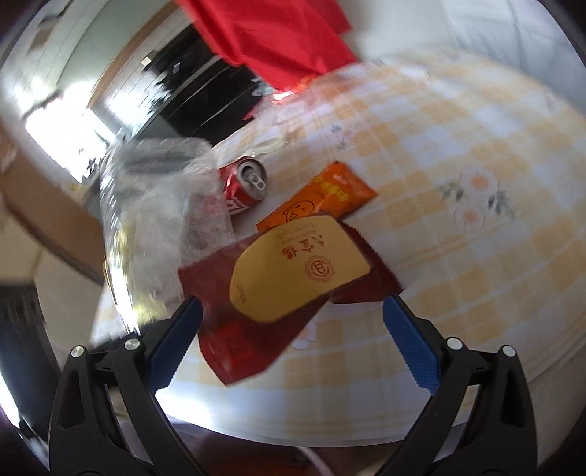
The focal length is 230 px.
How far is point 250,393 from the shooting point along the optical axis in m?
0.150

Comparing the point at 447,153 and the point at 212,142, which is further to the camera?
the point at 212,142

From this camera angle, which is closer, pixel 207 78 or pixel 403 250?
pixel 403 250

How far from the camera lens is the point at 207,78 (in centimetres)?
144.5

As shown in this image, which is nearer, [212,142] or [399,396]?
[399,396]

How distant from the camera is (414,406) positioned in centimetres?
9.1

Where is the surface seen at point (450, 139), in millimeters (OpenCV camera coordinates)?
(160, -97, 175)

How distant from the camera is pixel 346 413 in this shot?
4.32 inches

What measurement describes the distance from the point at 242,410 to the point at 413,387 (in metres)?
0.135

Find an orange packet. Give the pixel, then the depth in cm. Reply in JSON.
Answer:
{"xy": [322, 197], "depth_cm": 21.5}

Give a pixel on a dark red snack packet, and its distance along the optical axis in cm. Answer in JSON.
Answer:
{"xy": [278, 293], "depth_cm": 11.2}

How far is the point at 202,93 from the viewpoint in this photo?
5.080 ft

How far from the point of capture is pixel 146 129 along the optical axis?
5.433ft

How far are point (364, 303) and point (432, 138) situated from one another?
0.597 ft

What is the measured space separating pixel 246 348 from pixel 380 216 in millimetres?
143

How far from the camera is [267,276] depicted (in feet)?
0.381

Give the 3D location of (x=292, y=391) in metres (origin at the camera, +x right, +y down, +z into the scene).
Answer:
(-0.001, 0.115, 0.137)

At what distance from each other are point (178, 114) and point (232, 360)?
2.181 metres

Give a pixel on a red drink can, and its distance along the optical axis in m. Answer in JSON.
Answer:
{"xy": [245, 186], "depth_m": 0.253}

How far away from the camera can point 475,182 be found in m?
0.141
